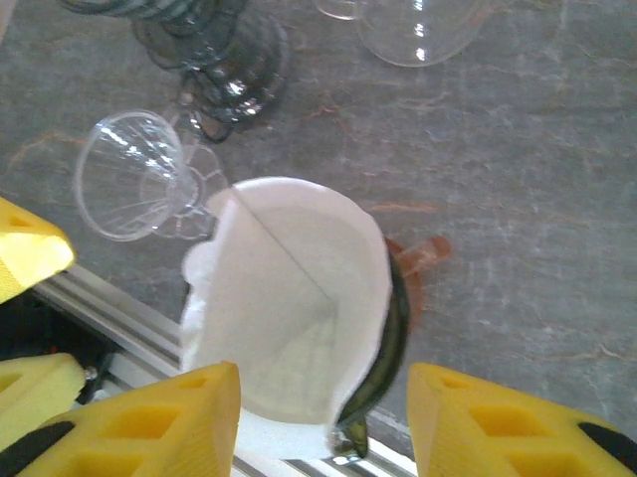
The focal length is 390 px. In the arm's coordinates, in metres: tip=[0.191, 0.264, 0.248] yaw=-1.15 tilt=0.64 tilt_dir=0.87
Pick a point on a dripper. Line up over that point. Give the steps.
Dripper: at (396, 320)
Spot straight below the gripper: (366, 347)
Error right in the picture ≈ 0.008 m
Error up in the picture ≈ 0.007 m
Picture right, in the arm's axes = (cos(yaw), sin(yaw)) = (cos(-1.15), sin(-1.15)) = (0.408, -0.913)
Picture up, in the arm's axes = (-sin(yaw), cos(yaw)) = (0.913, 0.408)
Move = error right × picture right + error up × picture up = 0.008 × (0.408, -0.913) + 0.007 × (0.913, 0.408) = (0.010, -0.004) m
New position = tip + move = (0.191, 0.264) + (0.010, -0.004) = (0.201, 0.260) m
Length of the move = √(0.010² + (-0.004)²) = 0.011 m
Lined up before moving (within 0.02 m)? 0.011 < 0.02, so yes
